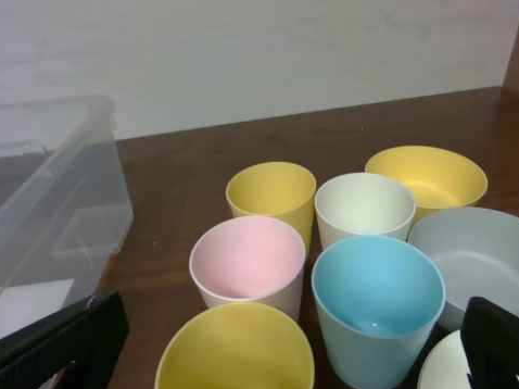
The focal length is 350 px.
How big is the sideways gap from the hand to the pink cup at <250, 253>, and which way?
Left: 3.1 centimetres
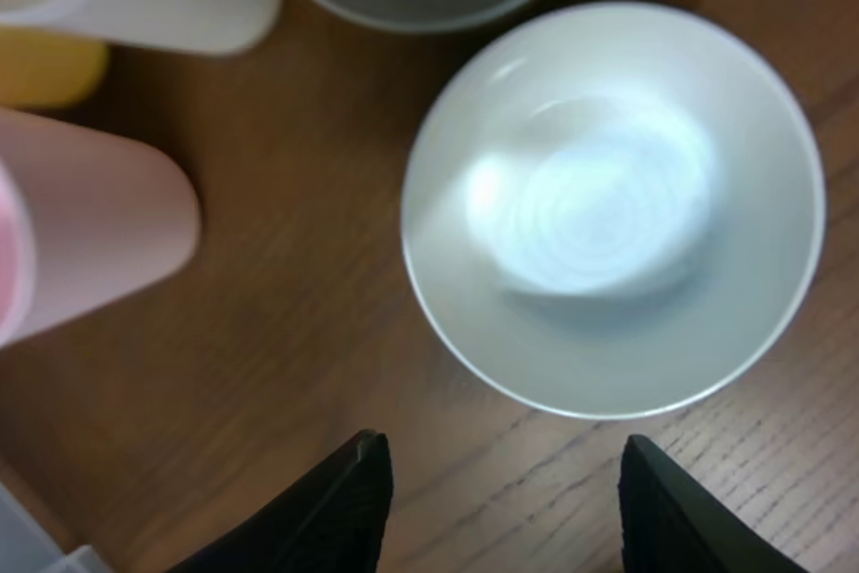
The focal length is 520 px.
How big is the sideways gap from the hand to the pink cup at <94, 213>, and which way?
Left: 12.3 centimetres
